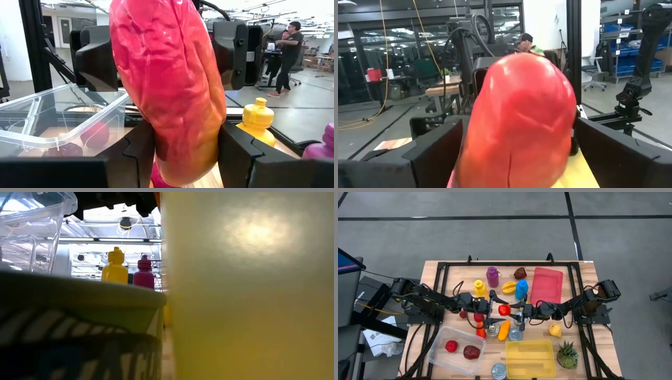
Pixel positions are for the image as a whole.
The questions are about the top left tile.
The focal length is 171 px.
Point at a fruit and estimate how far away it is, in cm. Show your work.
Position in the image: (183, 151)
Endpoints: (130, 97), (220, 77)
Apparent size = sqrt((220 - 130)**2 + (97 - 77)**2) = 92 px
Physical size ~ 4.8 cm
Depth = focal length * physical size / apparent size = 171 * 4.8 / 92 = 8.9 cm
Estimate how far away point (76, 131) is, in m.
0.24
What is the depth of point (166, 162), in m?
0.09
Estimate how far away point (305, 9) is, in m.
4.42
